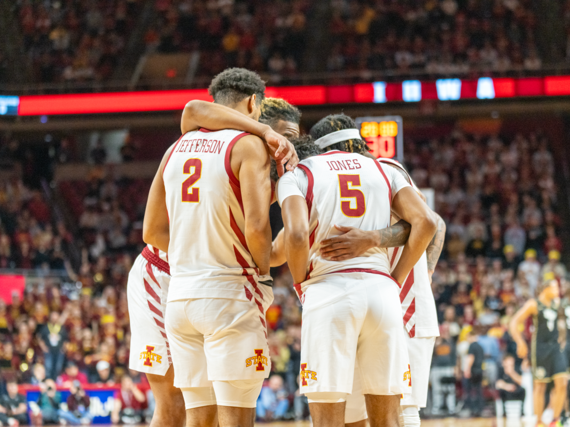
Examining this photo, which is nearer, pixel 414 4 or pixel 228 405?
pixel 228 405

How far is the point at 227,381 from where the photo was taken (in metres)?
3.70

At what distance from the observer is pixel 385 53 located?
2009 cm

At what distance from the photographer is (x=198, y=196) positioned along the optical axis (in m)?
3.83

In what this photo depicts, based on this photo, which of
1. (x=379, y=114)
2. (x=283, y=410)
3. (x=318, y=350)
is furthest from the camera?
(x=379, y=114)

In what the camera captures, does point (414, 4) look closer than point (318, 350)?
No

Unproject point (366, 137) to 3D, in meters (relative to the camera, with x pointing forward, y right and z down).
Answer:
(10.44, 1.19, -1.11)

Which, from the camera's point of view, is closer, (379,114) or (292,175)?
(292,175)

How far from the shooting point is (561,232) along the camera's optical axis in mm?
17333

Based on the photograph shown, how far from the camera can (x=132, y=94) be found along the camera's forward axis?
19458 millimetres

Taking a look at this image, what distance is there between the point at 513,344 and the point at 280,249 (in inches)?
344

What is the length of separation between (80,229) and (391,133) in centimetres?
1226

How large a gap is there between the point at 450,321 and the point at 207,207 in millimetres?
9610

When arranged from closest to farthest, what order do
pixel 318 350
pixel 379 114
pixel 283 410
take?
pixel 318 350 → pixel 283 410 → pixel 379 114

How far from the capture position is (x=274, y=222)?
1358cm

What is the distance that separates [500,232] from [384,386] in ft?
46.6

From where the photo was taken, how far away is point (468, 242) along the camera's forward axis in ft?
56.3

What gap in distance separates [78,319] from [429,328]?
37.0ft

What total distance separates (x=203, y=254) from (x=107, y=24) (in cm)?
2021

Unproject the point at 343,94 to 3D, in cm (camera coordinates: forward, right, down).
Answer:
(1866, 153, -311)

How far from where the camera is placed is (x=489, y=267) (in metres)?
15.1

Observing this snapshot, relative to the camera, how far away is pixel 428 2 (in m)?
21.4

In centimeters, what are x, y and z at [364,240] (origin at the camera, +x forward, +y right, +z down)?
(375, 42, 14)
